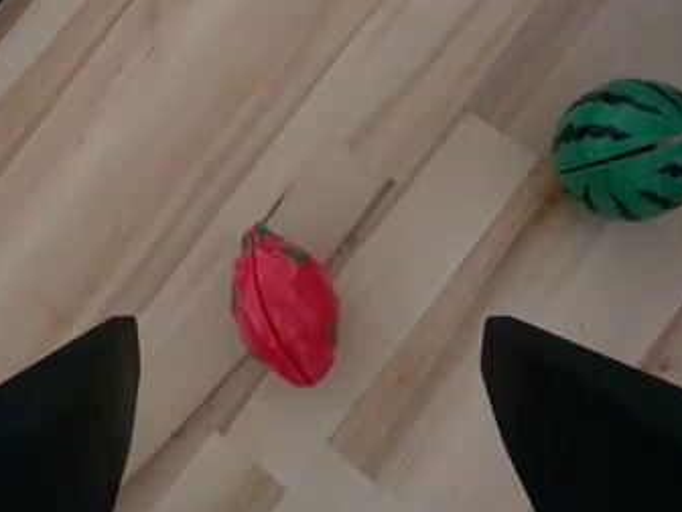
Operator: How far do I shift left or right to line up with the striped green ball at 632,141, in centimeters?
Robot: 14.4 centimeters right
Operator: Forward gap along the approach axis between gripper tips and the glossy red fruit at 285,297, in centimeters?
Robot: 16.9 centimeters
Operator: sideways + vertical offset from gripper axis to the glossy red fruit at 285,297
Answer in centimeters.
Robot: 0.2 centimeters right, 6.8 centimeters down
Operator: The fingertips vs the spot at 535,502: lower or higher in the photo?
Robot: higher
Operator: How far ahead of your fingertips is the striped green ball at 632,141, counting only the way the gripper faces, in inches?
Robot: 6.8 inches
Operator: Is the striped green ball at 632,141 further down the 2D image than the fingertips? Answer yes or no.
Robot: no
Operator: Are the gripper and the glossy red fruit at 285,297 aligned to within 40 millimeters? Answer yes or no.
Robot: no
